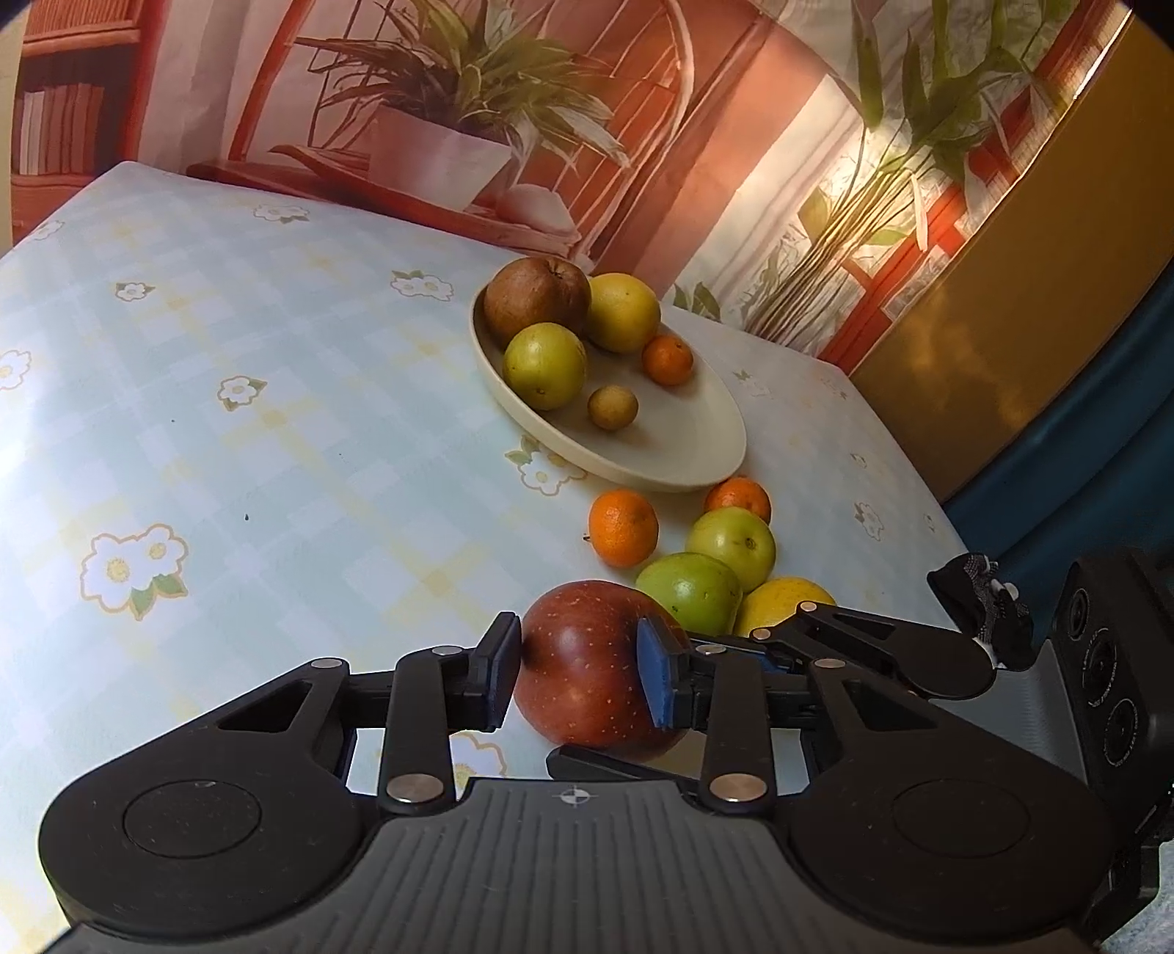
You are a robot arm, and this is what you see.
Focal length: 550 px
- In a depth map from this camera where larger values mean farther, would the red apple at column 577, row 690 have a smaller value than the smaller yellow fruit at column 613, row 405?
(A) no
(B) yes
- (B) yes
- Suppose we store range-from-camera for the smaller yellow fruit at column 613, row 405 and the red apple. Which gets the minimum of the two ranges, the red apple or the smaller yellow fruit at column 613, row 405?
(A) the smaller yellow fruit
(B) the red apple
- (B) the red apple
